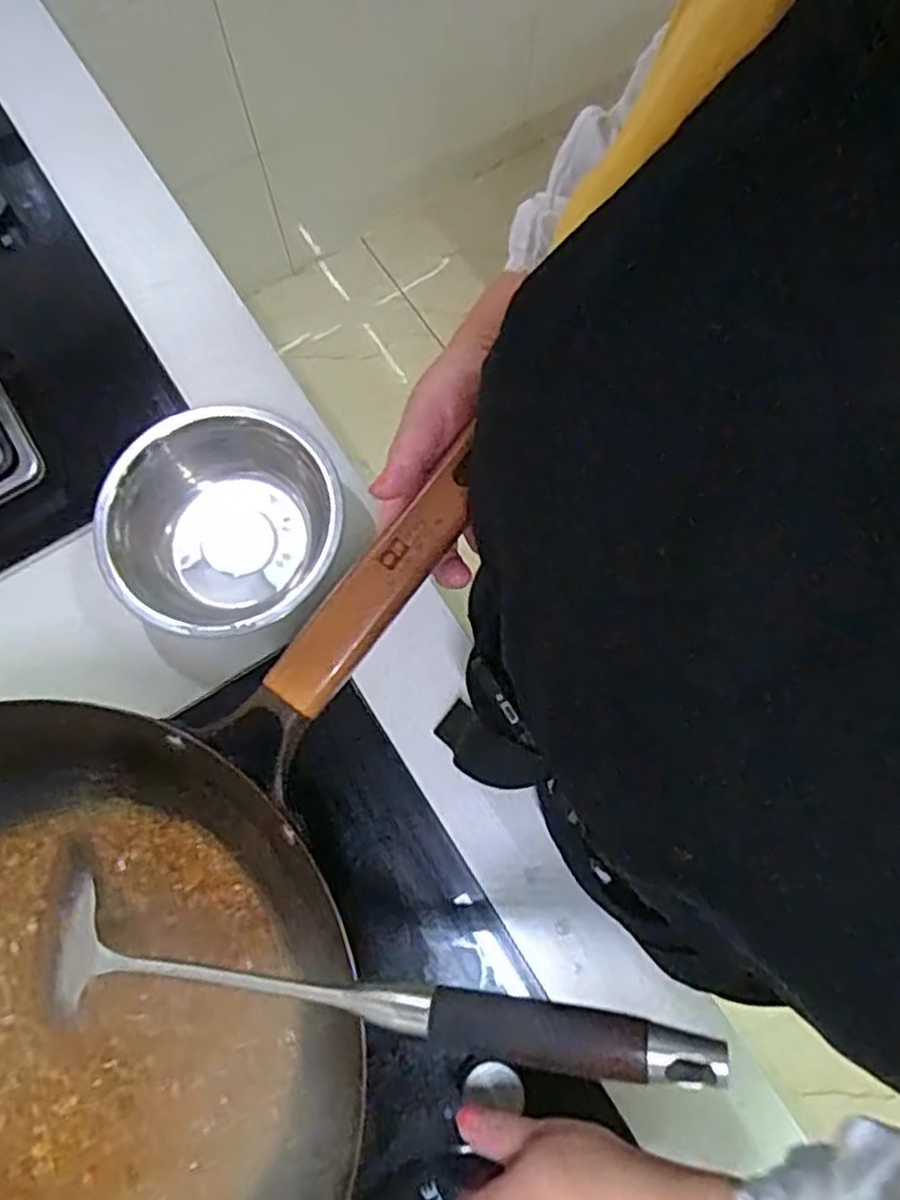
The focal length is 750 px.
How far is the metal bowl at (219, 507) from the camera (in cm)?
57.1
